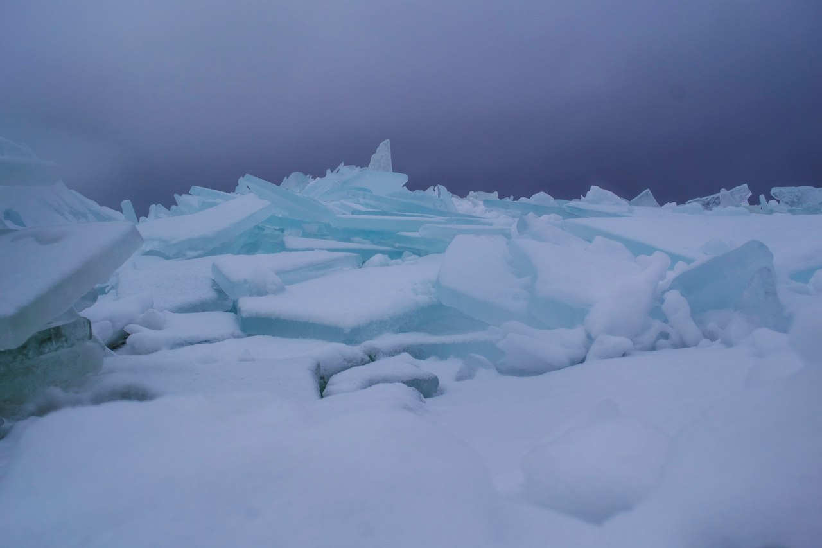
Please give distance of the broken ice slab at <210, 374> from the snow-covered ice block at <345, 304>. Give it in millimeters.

About 1219 millimeters.

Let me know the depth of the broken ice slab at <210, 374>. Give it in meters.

About 2.012 meters.

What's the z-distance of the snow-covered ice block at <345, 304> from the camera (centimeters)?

About 316.2 centimeters.

